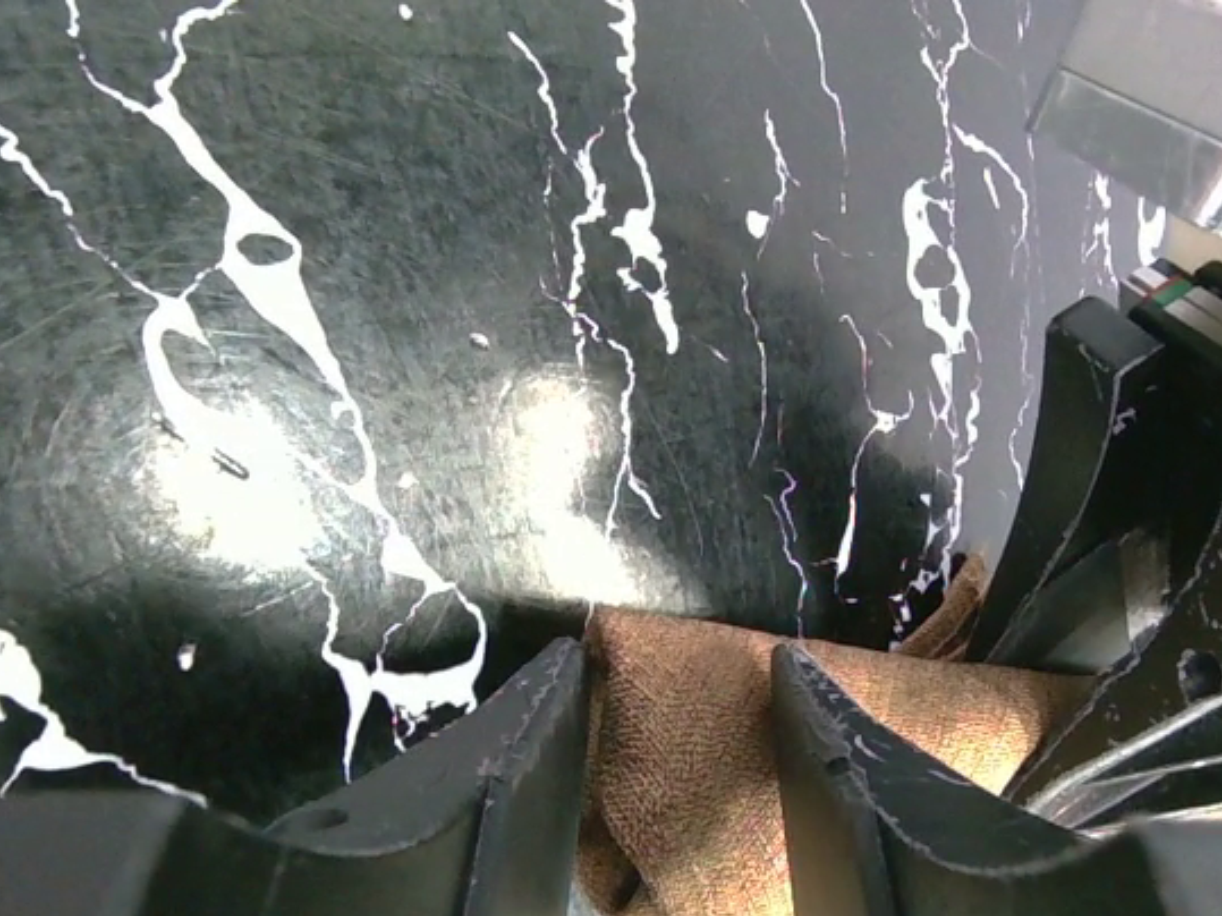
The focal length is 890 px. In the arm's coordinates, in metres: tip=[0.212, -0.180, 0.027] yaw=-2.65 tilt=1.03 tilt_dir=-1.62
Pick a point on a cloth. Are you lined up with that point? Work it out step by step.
Cloth: pixel (681, 837)
Where the gripper would land, going straight down: (678, 665)
Error right in the image ≈ -0.006 m
Error up in the image ≈ -0.025 m
Image right, in the arm's axes = (cos(yaw), sin(yaw)) = (cos(-2.65), sin(-2.65)) = (-0.882, -0.472)
Image up, in the arm's axes = (-sin(yaw), cos(yaw)) = (0.472, -0.882)
Move = error right × image right + error up × image up = -0.006 × (-0.882, -0.472) + (-0.025) × (0.472, -0.882) = (-0.007, 0.025) m
Goal = tip + move = (0.212, -0.180) + (-0.007, 0.025) = (0.205, -0.155) m
Length of the move = √((-0.007)² + 0.025²) = 0.026 m
Lined up (within 0.02 m)? 0.026 ≥ 0.02, so no
